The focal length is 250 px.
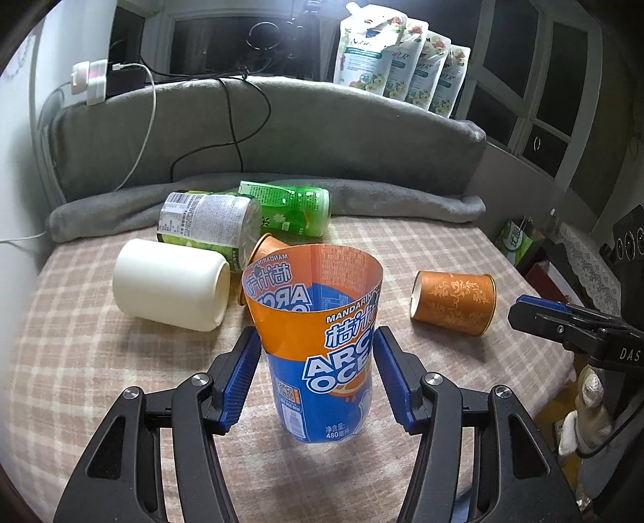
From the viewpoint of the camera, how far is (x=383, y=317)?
25.3 cm

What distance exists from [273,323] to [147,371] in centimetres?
16.0

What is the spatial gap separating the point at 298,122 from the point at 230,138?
0.097 m

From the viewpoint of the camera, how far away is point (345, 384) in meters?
0.103

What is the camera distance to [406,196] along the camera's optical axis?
391mm

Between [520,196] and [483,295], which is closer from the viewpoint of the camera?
[483,295]

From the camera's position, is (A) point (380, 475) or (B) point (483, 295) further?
(B) point (483, 295)

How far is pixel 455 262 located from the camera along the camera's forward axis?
35.2 centimetres

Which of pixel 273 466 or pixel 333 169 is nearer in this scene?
pixel 273 466

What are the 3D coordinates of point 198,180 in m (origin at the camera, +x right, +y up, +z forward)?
(-0.171, 0.126, 0.313)

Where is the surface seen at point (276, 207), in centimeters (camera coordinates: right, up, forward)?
(-4.8, 7.1, 28.5)

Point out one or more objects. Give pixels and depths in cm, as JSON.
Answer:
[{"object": "cut-bottle cup", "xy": [322, 342], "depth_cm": 9.0}, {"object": "cream cup", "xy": [169, 284], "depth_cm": 16.4}]

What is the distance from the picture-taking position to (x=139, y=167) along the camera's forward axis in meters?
0.274

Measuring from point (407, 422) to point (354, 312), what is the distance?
44 millimetres

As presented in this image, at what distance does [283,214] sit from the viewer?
291 mm

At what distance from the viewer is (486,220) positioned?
57.8 centimetres

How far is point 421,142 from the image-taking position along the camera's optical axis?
0.372 meters

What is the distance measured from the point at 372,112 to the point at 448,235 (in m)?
0.254
